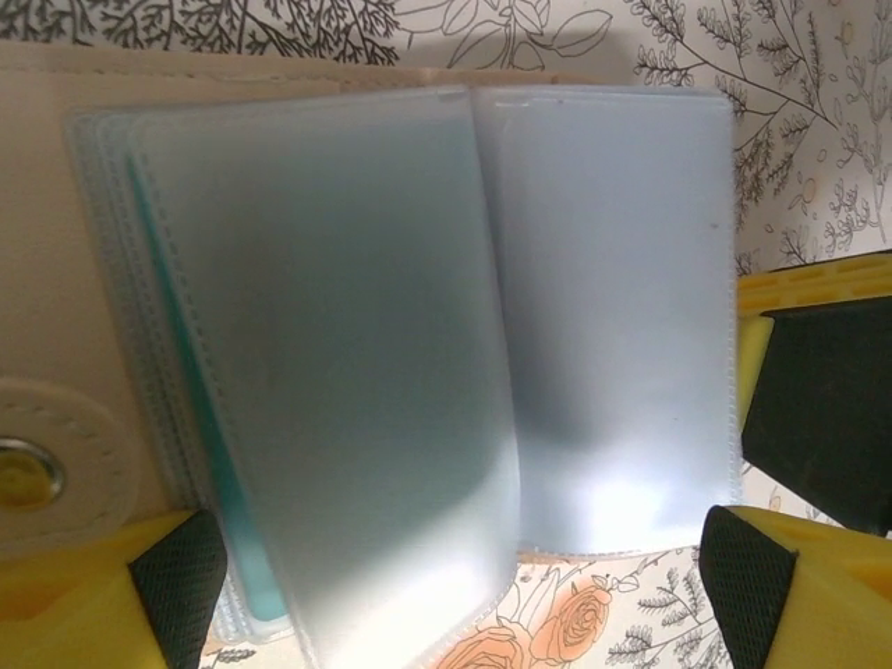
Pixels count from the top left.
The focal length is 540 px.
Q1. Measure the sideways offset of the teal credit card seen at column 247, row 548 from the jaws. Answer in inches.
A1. Left by 1.5 in.

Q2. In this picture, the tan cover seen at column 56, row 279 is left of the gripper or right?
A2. Left.

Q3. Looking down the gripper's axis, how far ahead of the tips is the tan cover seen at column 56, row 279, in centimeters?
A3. Approx. 0.6 cm.

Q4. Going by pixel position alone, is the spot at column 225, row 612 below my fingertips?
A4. Yes.

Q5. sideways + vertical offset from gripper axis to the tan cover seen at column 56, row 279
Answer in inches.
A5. Left by 2.4 in; up by 1.7 in.

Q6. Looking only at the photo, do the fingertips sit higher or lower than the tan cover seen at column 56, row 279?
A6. Lower.

